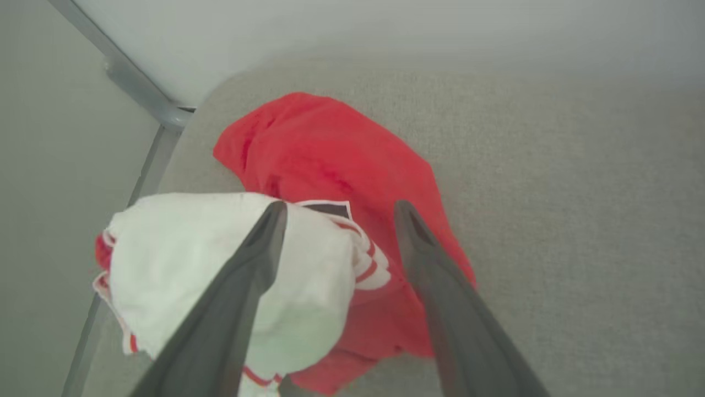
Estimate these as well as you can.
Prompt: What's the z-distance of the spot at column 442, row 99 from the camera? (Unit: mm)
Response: 246

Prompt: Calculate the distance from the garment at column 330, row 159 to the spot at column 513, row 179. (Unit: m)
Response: 0.141

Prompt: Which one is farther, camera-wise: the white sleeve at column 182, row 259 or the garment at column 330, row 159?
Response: garment

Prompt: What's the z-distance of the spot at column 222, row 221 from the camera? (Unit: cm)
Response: 12.8

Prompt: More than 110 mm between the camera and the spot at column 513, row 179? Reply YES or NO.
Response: YES

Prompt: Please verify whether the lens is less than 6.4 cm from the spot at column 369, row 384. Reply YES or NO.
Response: NO

